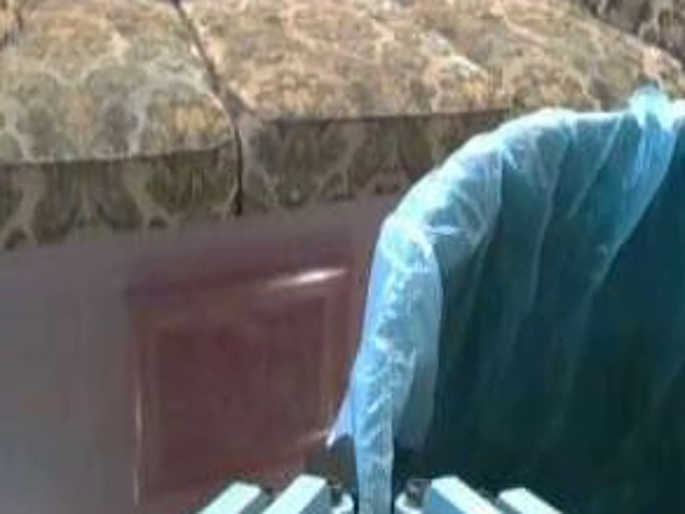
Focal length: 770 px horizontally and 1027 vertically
Am I right that the spot at <259, 85> is closer to the camera than the spot at <252, 320>, or not? (Y/N)

N

I'm trying to tell which is farther from the camera, the spot at <475, 19> or the spot at <24, 12>.

the spot at <475, 19>

Which one is less deep in the scene, the spot at <498, 433> or the spot at <585, 41>?

the spot at <498, 433>

How far do you reckon the spot at <238, 240> is from the spot at <259, 85>? Answer in centimetres.

52 cm

Is it more than 200 cm from the camera to the spot at <238, 240>? (Y/N)

N

how far apart the spot at <585, 41> and the spot at <475, 19>
Answer in centimetres.

25 cm

